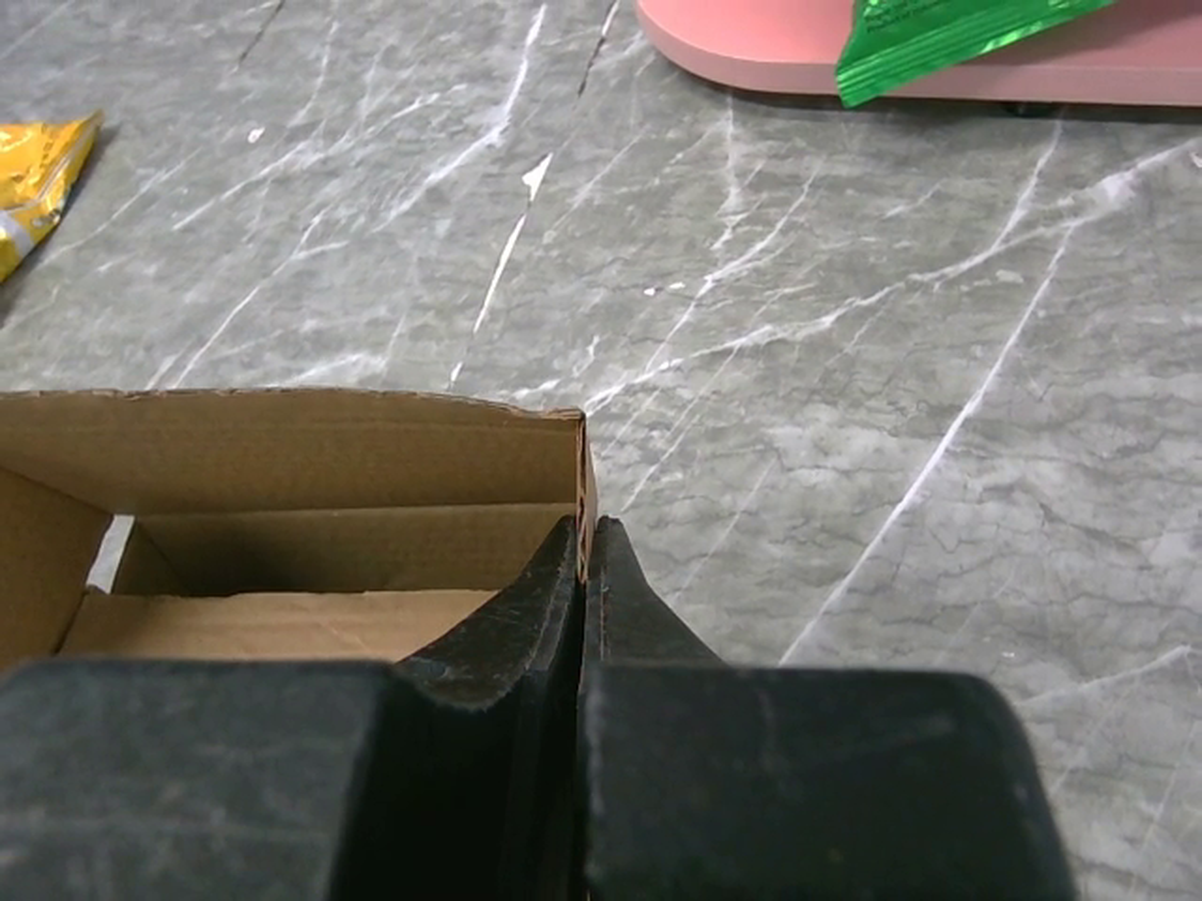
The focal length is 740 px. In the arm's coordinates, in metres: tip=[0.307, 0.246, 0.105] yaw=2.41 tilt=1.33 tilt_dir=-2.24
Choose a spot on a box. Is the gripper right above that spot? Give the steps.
Box: pixel (314, 524)
Where the gripper would land: (674, 637)
Offset right in the picture ≈ -0.060 m
Offset up in the picture ≈ 0.005 m
Picture right, in the arm's axes = (cos(yaw), sin(yaw)) = (cos(2.41), sin(2.41)) = (-0.744, 0.668)
Picture up, in the arm's axes = (-sin(yaw), cos(yaw)) = (-0.668, -0.744)
Move = offset right × picture right + offset up × picture up = -0.060 × (-0.744, 0.668) + 0.005 × (-0.668, -0.744) = (0.041, -0.044) m
New position = tip + move = (0.307, 0.246) + (0.041, -0.044) = (0.348, 0.202) m
Length of the move = √(0.041² + (-0.044)²) = 0.060 m
Lined up (within 0.02 m)? 0.060 ≥ 0.02, so no
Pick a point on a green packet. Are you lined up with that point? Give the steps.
Green packet: pixel (904, 38)
Where the gripper would land: (674, 637)
Offset right in the picture ≈ 0.096 m
Offset up in the picture ≈ 0.197 m
Picture right, in the arm's axes = (cos(yaw), sin(yaw)) = (cos(2.41), sin(2.41)) = (-0.744, 0.668)
Picture up, in the arm's axes = (-sin(yaw), cos(yaw)) = (-0.668, -0.744)
Move = offset right × picture right + offset up × picture up = 0.096 × (-0.744, 0.668) + 0.197 × (-0.668, -0.744) = (-0.203, -0.082) m
New position = tip + move = (0.307, 0.246) + (-0.203, -0.082) = (0.104, 0.164) m
Length of the move = √((-0.203)² + (-0.082)²) = 0.219 m
Lined up (within 0.02 m)? 0.219 ≥ 0.02, so no
